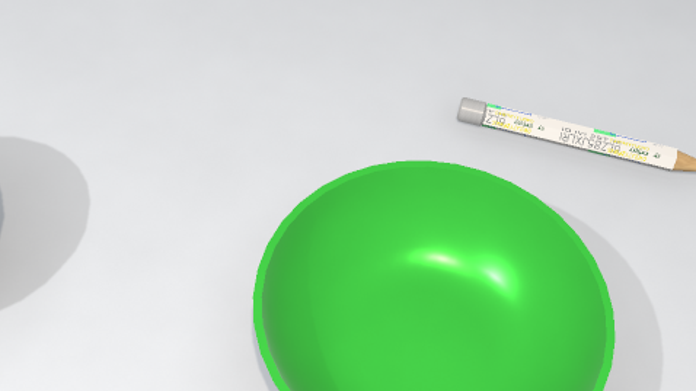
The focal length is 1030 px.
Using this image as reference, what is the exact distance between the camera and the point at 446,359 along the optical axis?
1.253 feet

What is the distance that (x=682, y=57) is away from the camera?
19.26 inches

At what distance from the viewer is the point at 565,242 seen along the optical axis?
0.38 m

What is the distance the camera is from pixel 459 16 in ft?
1.62

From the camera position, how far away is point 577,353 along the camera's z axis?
0.37 m

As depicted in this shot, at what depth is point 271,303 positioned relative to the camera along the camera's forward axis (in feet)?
1.20

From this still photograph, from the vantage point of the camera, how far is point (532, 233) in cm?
39.1
